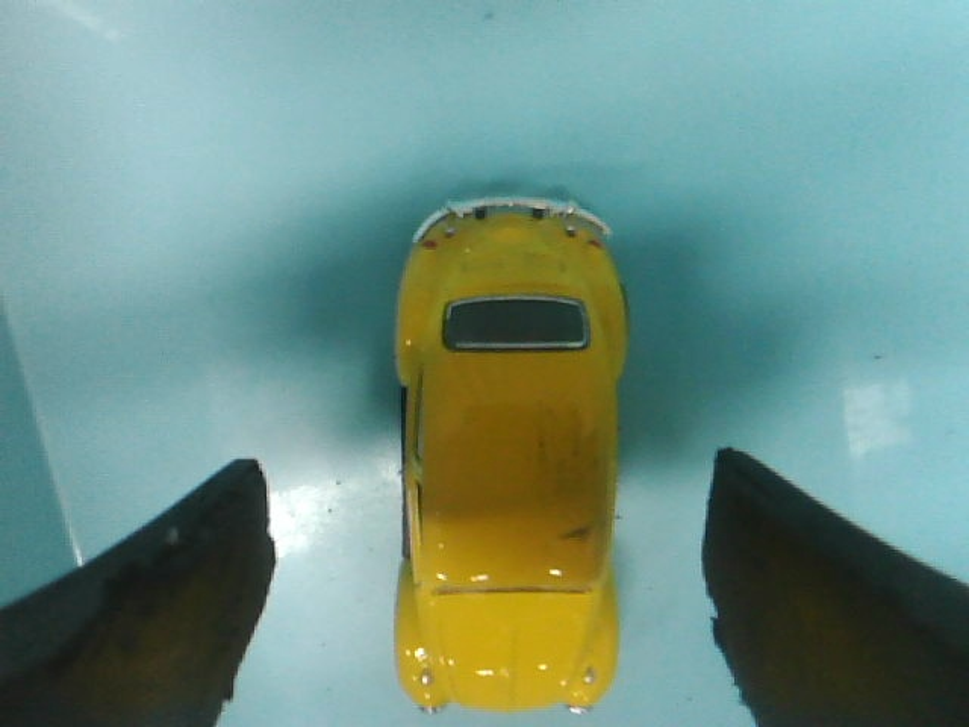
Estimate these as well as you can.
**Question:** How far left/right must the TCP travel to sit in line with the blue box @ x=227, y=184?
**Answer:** left by 5.2 centimeters

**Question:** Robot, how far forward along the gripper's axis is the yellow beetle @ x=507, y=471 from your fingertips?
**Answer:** approximately 0.9 centimeters

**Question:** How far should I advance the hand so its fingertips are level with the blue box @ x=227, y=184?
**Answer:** approximately 5.9 centimeters

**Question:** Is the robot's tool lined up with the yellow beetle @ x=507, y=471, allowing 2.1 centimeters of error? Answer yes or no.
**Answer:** yes

